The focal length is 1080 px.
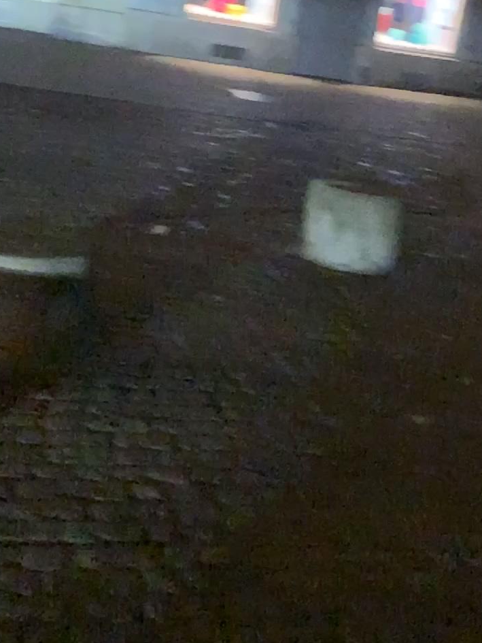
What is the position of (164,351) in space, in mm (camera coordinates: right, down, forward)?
(-266, 103, 3838)

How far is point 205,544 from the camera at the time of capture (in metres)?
2.62

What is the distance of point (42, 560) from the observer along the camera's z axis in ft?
8.11

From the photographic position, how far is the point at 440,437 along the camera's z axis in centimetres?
346

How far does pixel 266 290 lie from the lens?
4696 mm

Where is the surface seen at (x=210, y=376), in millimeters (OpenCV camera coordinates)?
(-100, 184, 3671)

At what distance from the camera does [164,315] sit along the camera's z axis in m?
4.19

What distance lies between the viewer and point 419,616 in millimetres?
2451

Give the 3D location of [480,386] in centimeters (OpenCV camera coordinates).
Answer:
(89, 24, 397)

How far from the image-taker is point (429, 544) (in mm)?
2771

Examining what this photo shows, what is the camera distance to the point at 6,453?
295cm

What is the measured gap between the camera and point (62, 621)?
2.26 meters
